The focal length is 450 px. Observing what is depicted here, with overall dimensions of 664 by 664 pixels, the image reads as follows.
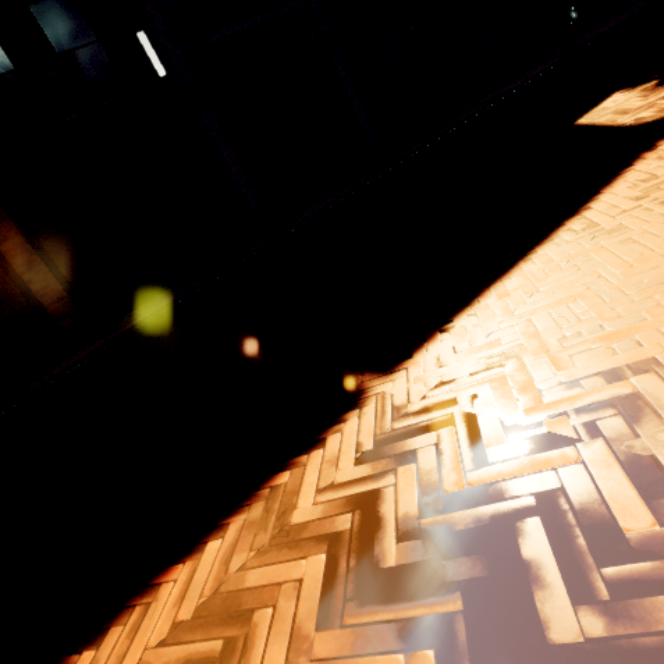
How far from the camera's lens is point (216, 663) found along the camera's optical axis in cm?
128

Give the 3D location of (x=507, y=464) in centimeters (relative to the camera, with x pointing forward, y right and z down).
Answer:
(150, 59, 45)

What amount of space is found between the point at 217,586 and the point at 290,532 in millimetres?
328

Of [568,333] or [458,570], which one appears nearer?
[458,570]

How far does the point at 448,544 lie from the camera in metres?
1.31

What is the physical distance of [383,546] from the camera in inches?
55.5

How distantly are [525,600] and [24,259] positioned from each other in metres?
10.3

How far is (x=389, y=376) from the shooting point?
239cm

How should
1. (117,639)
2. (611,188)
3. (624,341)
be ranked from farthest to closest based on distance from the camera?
(611,188) > (624,341) > (117,639)

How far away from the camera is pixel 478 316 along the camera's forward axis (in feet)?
8.33

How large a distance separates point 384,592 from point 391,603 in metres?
0.04

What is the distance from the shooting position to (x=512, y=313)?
2386 millimetres

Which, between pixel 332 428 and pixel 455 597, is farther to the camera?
pixel 332 428

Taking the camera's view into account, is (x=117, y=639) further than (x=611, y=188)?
No

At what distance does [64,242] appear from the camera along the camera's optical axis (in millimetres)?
9356

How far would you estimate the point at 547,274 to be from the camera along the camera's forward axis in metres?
2.60

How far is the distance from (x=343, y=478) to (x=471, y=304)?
1.42m

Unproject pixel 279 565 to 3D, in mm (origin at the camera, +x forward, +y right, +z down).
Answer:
(1526, -191, 843)

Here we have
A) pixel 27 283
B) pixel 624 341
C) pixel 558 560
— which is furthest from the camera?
pixel 27 283

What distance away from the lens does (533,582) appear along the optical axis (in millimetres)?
1113

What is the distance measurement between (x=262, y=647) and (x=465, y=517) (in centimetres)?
74

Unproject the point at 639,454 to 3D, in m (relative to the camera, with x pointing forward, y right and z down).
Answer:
(1.32, 0.89, 0.36)

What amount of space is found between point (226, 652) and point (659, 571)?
47.5 inches
